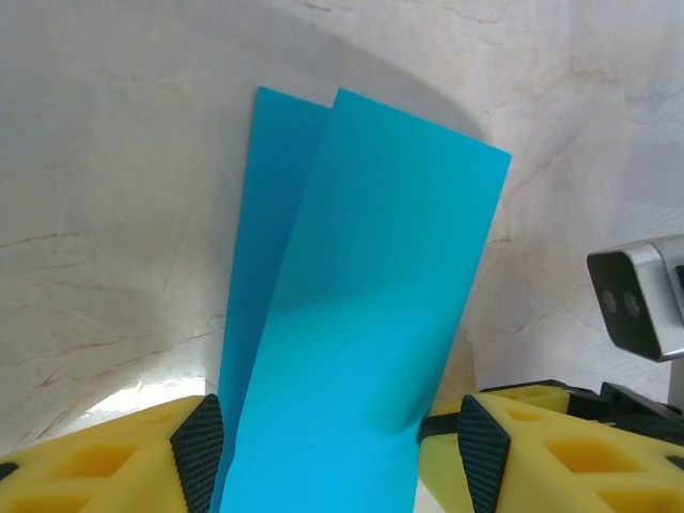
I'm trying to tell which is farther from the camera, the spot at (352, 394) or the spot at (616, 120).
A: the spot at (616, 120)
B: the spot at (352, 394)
A: the spot at (616, 120)
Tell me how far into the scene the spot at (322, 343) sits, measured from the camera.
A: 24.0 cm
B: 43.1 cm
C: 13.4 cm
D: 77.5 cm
C: 13.4 cm
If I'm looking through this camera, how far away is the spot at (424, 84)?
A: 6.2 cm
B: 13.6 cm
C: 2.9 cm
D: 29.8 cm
B: 13.6 cm
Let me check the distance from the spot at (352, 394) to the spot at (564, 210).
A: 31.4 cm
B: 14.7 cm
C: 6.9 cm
B: 14.7 cm
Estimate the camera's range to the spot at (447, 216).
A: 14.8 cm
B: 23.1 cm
A: 14.8 cm
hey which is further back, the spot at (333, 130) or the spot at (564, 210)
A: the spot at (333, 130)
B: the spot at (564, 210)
B: the spot at (564, 210)
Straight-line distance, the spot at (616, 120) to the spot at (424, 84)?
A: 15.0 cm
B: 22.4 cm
A: 15.0 cm
